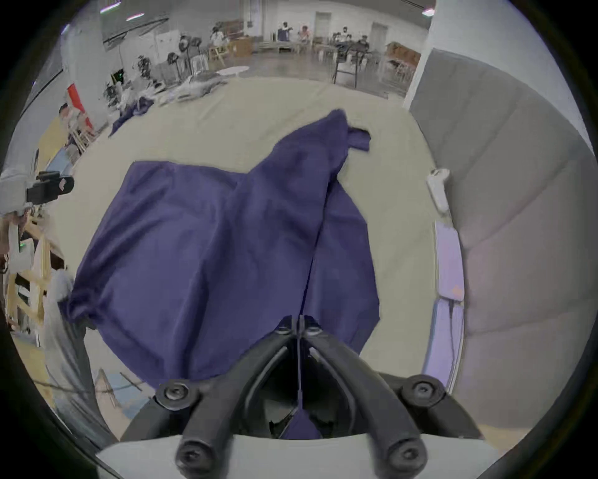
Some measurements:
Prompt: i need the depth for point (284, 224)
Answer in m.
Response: 0.261

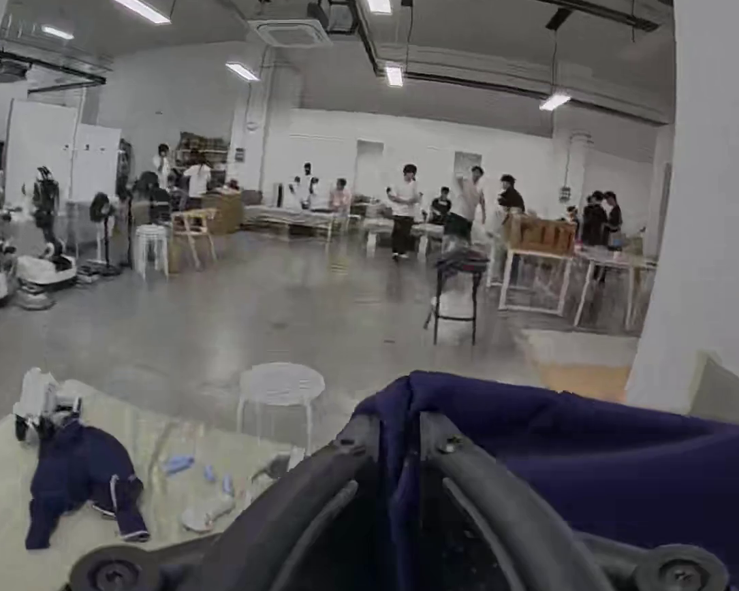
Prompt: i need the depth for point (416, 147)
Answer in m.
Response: 6.688

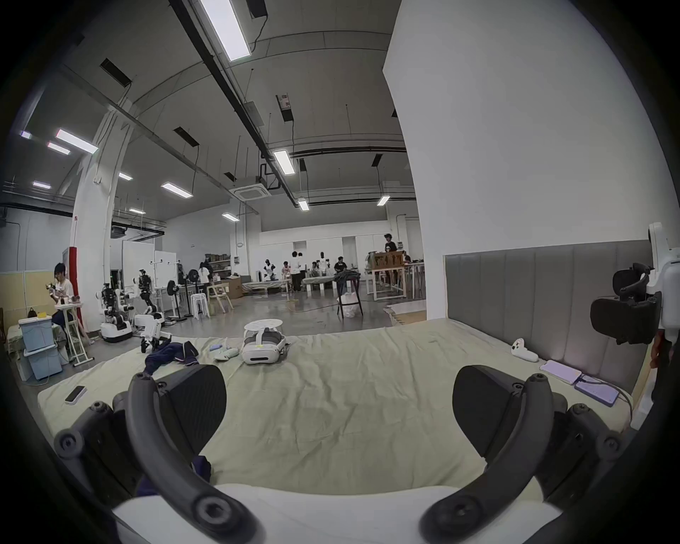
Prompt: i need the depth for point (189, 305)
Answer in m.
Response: 3.958

